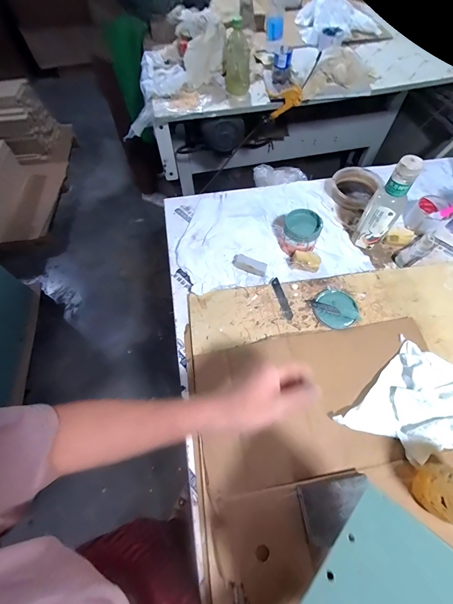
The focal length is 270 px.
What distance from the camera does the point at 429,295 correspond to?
1.817 ft

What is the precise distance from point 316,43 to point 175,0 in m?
0.56

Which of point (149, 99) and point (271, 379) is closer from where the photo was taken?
point (271, 379)

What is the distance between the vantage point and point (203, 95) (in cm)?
93.4

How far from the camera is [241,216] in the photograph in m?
0.67

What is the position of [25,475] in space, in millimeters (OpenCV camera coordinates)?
(-178, 153, 239)

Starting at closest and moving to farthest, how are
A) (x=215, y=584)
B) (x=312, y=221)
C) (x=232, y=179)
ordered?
(x=215, y=584), (x=312, y=221), (x=232, y=179)

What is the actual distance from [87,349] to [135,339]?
12.12 inches

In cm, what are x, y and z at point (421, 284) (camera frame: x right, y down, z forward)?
(40.6, -3.6, 56.4)

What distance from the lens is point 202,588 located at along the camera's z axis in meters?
0.37

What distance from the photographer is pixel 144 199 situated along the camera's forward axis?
1.92m

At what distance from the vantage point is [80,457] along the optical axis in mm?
304

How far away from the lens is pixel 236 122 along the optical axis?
1034 mm

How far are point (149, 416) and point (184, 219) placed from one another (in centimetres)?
51.1

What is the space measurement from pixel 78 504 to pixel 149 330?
2.544 ft

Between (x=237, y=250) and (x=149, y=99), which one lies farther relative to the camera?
(x=149, y=99)

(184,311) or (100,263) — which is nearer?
(184,311)

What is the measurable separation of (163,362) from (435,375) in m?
1.19

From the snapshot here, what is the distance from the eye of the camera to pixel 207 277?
60.6 centimetres

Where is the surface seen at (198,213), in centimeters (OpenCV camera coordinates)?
(-7.2, -22.7, 69.4)

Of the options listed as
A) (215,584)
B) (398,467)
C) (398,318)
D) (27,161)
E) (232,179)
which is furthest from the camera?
(27,161)

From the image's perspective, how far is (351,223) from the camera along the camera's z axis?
673mm

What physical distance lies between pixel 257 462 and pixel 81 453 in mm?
264
